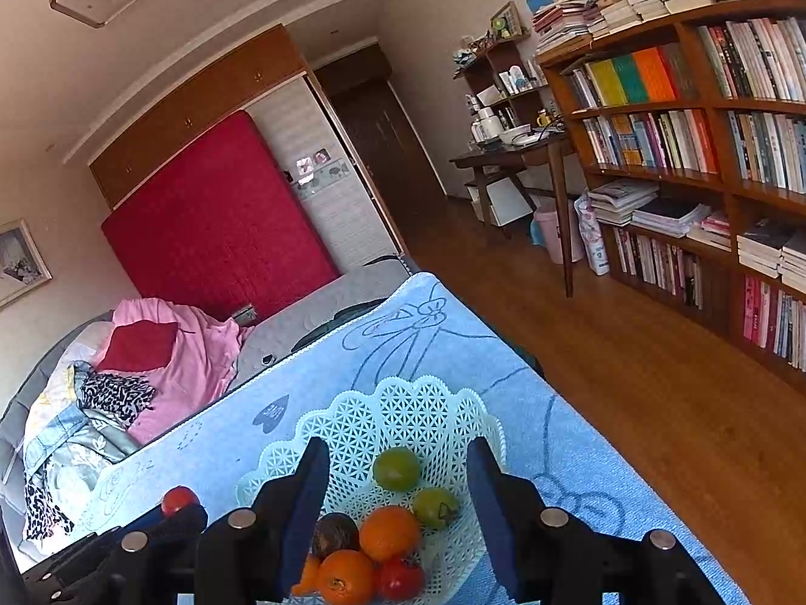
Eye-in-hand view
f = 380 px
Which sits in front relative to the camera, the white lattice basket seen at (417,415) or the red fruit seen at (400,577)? The red fruit, it seems.
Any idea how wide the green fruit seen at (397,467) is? 0.035 meters or so.
